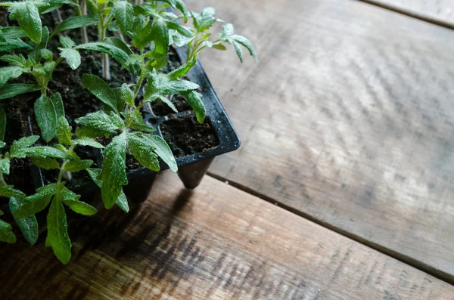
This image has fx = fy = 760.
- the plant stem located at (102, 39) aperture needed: 0.4 cm
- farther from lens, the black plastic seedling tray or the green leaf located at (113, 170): the black plastic seedling tray
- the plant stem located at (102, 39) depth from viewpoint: 56.9 cm
